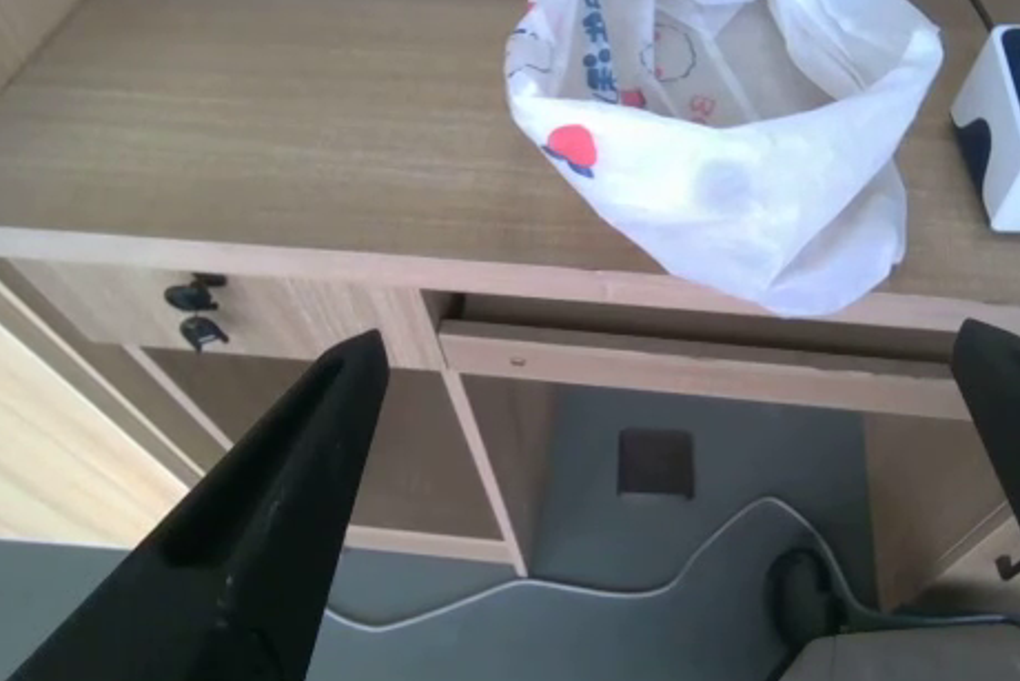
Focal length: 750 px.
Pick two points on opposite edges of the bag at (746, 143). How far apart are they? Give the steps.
Physical size: about 19.7 cm
Edge pixels: (533, 143), (899, 143)
Size in the image = 899 - 533 = 366 px
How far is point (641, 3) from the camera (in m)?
0.54
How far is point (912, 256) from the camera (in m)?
0.44
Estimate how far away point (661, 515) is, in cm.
110.9
